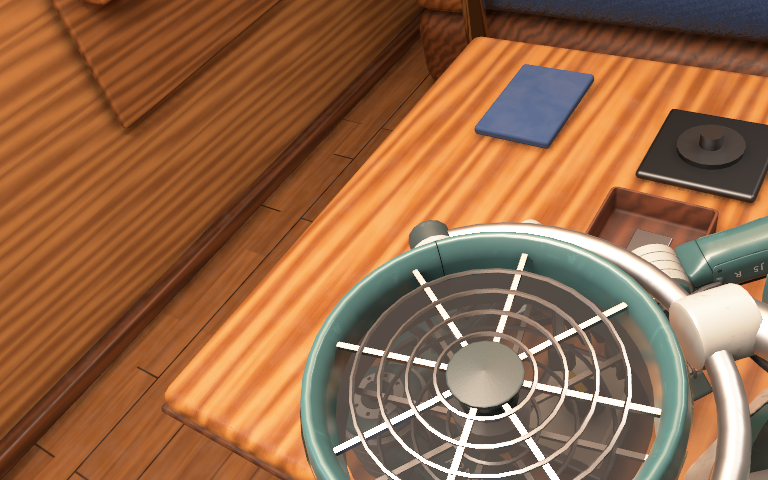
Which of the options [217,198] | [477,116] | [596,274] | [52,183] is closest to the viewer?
[596,274]

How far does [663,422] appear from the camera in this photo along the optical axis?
408 millimetres

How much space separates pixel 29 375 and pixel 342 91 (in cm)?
147.2

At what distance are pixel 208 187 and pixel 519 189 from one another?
4.425ft

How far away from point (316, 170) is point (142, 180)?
659 millimetres

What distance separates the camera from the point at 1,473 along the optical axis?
1930 mm

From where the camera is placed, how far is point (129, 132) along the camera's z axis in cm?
203.8

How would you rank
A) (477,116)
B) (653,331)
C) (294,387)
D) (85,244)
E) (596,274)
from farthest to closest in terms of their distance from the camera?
(85,244)
(477,116)
(294,387)
(596,274)
(653,331)

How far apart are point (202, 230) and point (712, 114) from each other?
1.603 meters

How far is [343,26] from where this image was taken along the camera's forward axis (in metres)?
2.696

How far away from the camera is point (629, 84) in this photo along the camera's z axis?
1.397 m

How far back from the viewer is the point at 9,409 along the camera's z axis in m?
1.957

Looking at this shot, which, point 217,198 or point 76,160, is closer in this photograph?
point 76,160

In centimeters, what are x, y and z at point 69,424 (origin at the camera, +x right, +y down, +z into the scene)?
(-86.8, 50.9, 202.5)

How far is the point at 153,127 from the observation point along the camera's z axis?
2102 millimetres

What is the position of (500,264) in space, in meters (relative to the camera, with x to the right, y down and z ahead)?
(0.085, 0.018, 0.533)

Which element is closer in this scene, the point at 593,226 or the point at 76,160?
the point at 593,226

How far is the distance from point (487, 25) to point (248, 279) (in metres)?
1.151

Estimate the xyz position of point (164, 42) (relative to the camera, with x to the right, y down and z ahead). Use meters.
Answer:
(-0.598, -0.538, 2.000)

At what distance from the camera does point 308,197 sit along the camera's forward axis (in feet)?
8.177

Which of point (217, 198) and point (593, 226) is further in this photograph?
point (217, 198)

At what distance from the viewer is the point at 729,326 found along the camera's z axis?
45.0 centimetres

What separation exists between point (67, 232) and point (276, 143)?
32.55 inches
